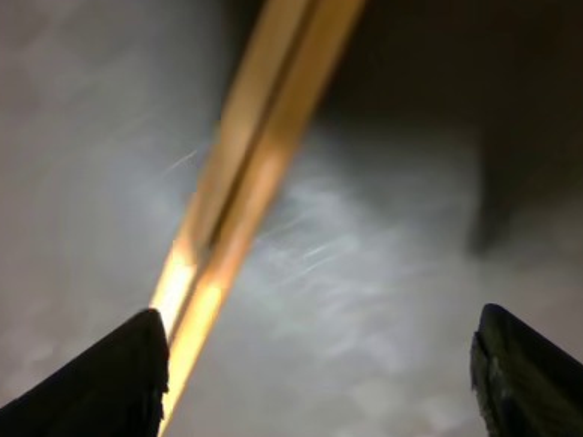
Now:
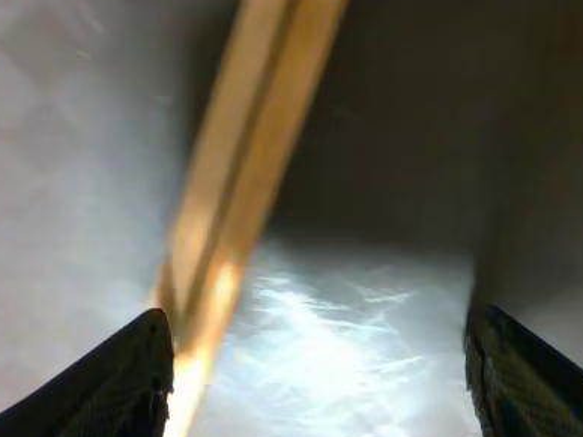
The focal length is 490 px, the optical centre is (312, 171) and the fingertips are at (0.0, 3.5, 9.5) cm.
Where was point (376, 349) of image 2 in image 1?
[395, 253]
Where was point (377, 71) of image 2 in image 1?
out of view
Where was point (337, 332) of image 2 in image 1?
[363, 234]
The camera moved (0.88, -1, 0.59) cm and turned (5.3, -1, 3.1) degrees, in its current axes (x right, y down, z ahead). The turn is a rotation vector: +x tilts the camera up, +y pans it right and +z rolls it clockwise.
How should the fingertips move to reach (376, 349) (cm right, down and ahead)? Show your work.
Same point in image 1: (395, 253)
Lens distortion: small
Corrected for the turn = (395, 253) rotated by (-5.3, 1, -3.1) degrees = (411, 296)
Disparity in y = 296 - 349 = -53 px
Pixels from centre = 296 - 171 = 125 px
Depth = (focal length · move down - pixels from centre · move ahead) / disparity = (490 · (-1) - 125 · 0.59) / (-53) = (-490 - 73.75) / (-53) = -563.75 / (-53) = 10.6 cm
Right of the camera = (x - centre x) · depth / focal length = (376 - 312) · 10.6 / 490 = 1.4 cm
Down from the camera = (y - centre y) · depth / focal length = (349 - 171) · 10.6 / 490 = 3.9 cm
From the fingertips = (right, down, depth) - fingertips = (1.4, 3.9, 10.6) - (0.0, 3.5, 9.5) = (1.4, 0.4, 1.1) cm
Would the fingertips close on that exact spot? maybe
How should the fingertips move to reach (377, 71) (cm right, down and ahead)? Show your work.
Same point in image 1: out of view, so can't triangulate
Depth ≈ 8.7 cm
Right of the camera = (x - centre x) · depth / focal length = (377 - 312) · 8.7 / 490 = 1.2 cm
Down from the camera = (y - centre y) · depth / focal length = (71 - 171) · 8.7 / 490 = -1.8 cm
From the fingertips = (right, down, depth) - fingertips = (1.2, -1.8, 8.7) - (0.0, 3.5, 9.5) = (1.2, -5.3, -0.8) cm
Would the fingertips close on that exact spot? no
